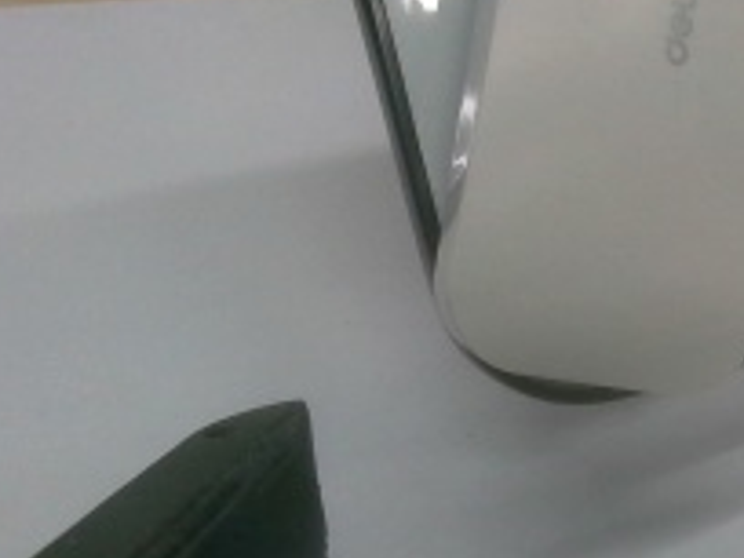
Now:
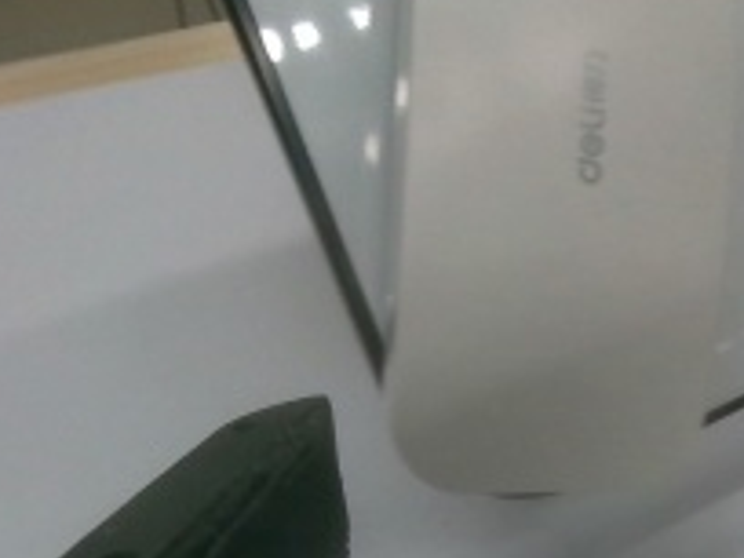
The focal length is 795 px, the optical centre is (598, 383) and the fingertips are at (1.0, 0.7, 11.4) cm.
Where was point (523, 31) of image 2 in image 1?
out of view
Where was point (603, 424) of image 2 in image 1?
[658, 320]
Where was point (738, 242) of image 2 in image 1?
out of view
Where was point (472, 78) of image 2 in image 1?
out of view
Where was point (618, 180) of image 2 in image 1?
[704, 66]
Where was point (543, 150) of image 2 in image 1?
[633, 21]
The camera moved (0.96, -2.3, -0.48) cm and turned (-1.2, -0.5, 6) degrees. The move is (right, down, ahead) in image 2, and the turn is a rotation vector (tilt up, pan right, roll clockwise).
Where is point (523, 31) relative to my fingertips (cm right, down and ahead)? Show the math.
Same point in image 1: out of view, so can't triangulate
Estimated depth ≈ 13.3 cm
Right of the camera = (x - centre x) × depth / focal length = (523 - 598) × 13.3 / 795 = -1.3 cm
Down from the camera = (y - centre y) × depth / focal length = (31 - 383) × 13.3 / 795 = -5.9 cm
Offset = (right, down, depth) - fingertips = (-1.3, -5.9, 13.3) - (1.0, 0.7, 11.4) = (-2.3, -6.6, 1.9) cm
Between the fingers? no
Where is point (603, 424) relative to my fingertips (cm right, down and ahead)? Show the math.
Same point in image 1: (658, 320)
Lens distortion: small
With the camera's turn undone = (658, 320) rotated by (1.2, 0.5, -6) degrees = (657, 297)
Shift in y = 297 - 424 = -127 px
Pixels from centre = 297 - 383 = -86 px
Depth = (focal length × move down - pixels from centre × move ahead) / shift = (795 × (-2.3) - (-86) × (-0.48)) / (-127) = (-1828.5 - 41.28) / (-127) = -1869.78 / (-127) = 14.7 cm
Right of the camera = (x - centre x) × depth / focal length = (603 - 598) × 14.7 / 795 = 0.1 cm
Down from the camera = (y - centre y) × depth / focal length = (424 - 383) × 14.7 / 795 = 0.8 cm
Offset = (right, down, depth) - fingertips = (0.1, 0.8, 14.7) - (1.0, 0.7, 11.4) = (-0.9, 0.1, 3.3) cm
Between the fingers? no
